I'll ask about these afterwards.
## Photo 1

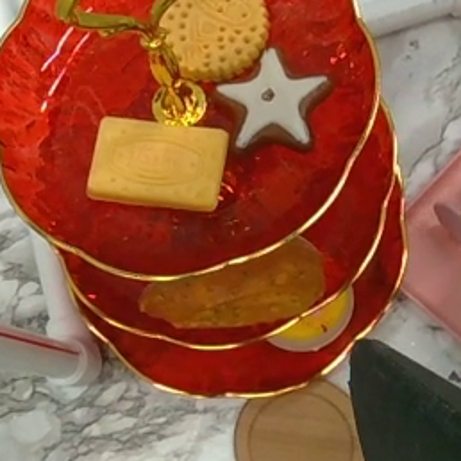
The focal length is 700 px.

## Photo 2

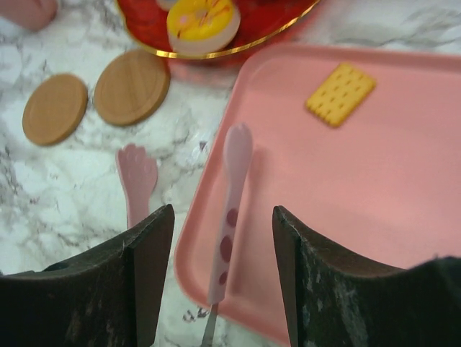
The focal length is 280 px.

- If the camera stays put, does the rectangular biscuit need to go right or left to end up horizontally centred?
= left
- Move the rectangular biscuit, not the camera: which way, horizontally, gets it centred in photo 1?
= right
